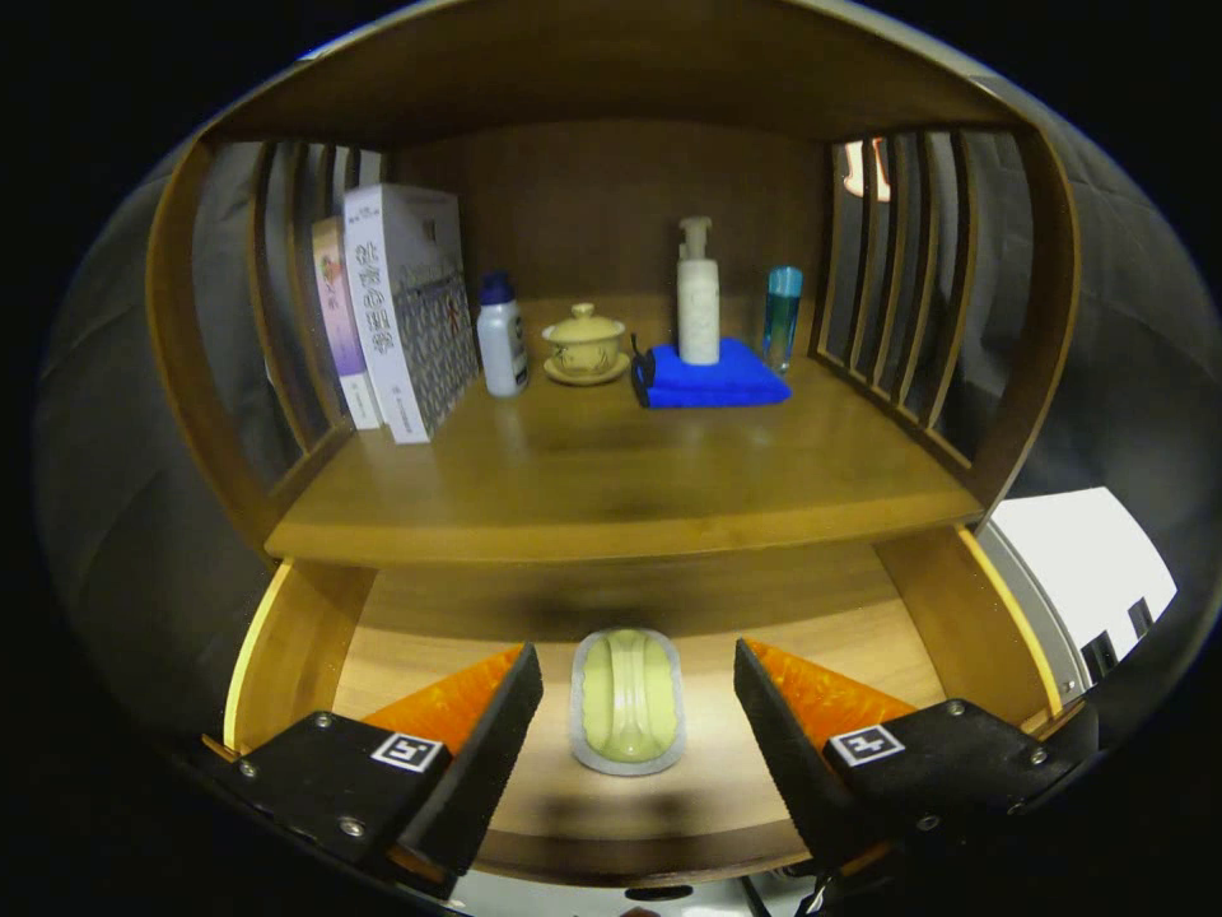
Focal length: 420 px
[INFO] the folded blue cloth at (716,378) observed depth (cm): 36.3
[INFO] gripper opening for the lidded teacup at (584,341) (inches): 2.8
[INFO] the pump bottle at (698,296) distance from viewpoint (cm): 37.1
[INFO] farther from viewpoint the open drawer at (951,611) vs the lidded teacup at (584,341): lidded teacup
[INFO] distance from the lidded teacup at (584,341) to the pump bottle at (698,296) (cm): 12.6
